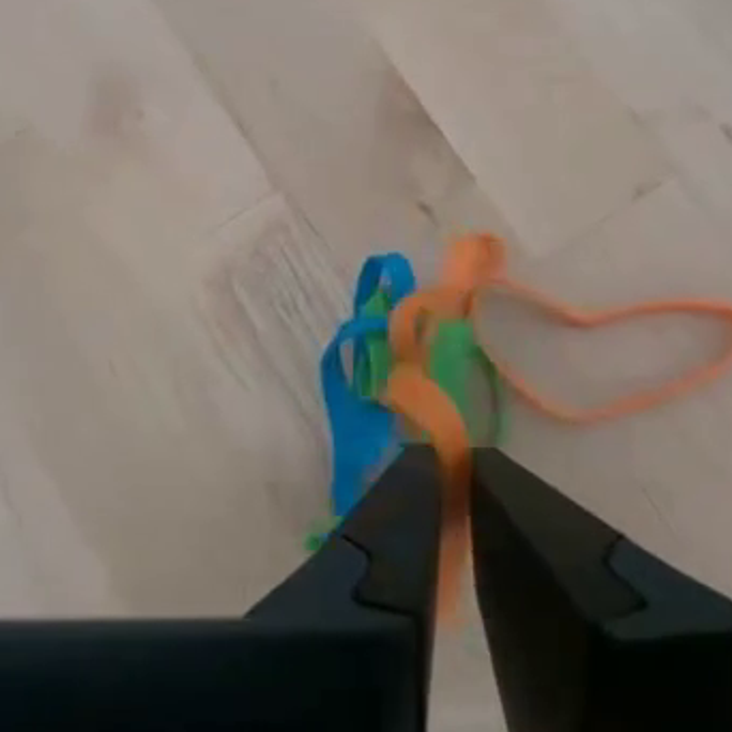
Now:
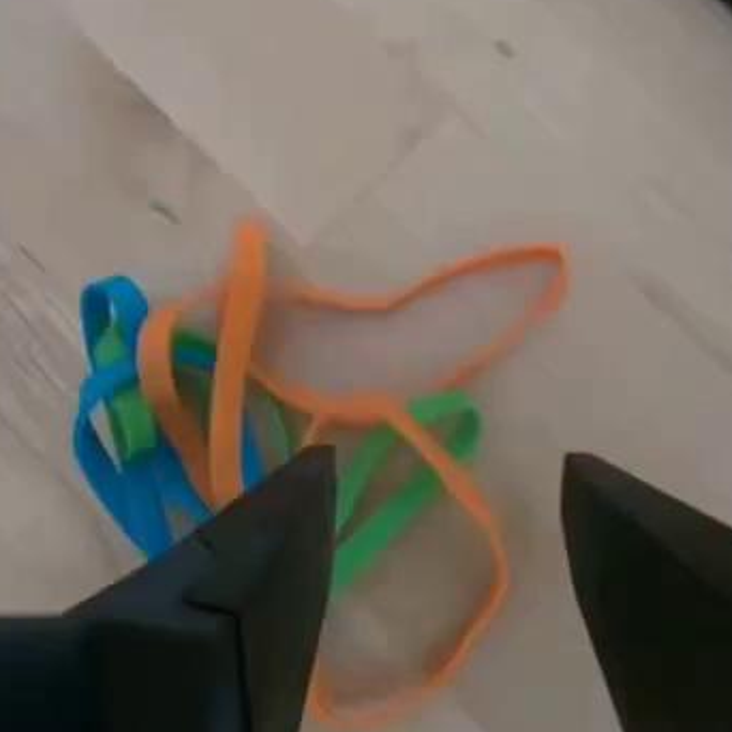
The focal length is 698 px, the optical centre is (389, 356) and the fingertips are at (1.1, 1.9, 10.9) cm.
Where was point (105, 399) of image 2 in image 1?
[358, 338]
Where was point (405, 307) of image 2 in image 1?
[606, 326]
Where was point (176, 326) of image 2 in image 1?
[425, 301]
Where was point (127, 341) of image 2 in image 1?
[389, 303]
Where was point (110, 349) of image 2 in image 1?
[374, 307]
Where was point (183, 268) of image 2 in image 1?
[433, 257]
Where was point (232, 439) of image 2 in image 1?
[450, 395]
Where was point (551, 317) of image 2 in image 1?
[729, 366]
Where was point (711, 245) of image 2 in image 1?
out of view
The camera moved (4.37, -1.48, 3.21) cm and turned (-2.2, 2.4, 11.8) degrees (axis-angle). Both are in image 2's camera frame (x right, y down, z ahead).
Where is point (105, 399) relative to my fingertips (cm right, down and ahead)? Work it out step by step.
In image 1: (358, 338)
Lens distortion: small
With the camera's turn undone = (358, 338) rotated by (2.2, -2.4, -11.8) degrees = (323, 321)
Parallax in x = 323 - 105 = 218 px
Pixels from centre = 323 - 389 = -66 px
Depth = (focal length * move right - pixels from centre * move ahead) / parallax = (698 * 4.37 - (-66) * 3.21) / 218 = (3050.26 - (-211.86)) / 218 = 3262.12 / 218 = 15.0 cm
Right of the camera = (x - centre x) * depth / focal length = (105 - 389) * 15.0 / 698 = -6.1 cm
Down from the camera = (y - centre y) * depth / focal length = (399 - 356) * 15.0 / 698 = 0.9 cm
Offset = (right, down, depth) - fingertips = (-6.1, 0.9, 15.0) - (1.1, 1.9, 10.9) = (-7.2, -1.0, 4.1) cm
Between the fingers? no
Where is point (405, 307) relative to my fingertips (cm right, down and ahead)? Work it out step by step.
In image 1: (606, 326)
Lens distortion: small
With the camera's turn undone = (606, 326) rotated by (2.2, -2.4, -11.8) degrees = (562, 259)
Parallax in x = 562 - 405 = 157 px
Pixels from centre = 562 - 389 = 173 px
Depth = (focal length * move right - pixels from centre * move ahead) / parallax = (698 * 4.37 - 173 * 3.21) / 157 = (3050.26 - 555.33) / 157 = 2494.93 / 157 = 15.9 cm
Right of the camera = (x - centre x) * depth / focal length = (405 - 389) * 15.9 / 698 = 0.4 cm
Down from the camera = (y - centre y) * depth / focal length = (307 - 356) * 15.9 / 698 = -1.1 cm
Offset = (right, down, depth) - fingertips = (0.4, -1.1, 15.9) - (1.1, 1.9, 10.9) = (-0.7, -3.0, 5.0) cm
Between the fingers? no
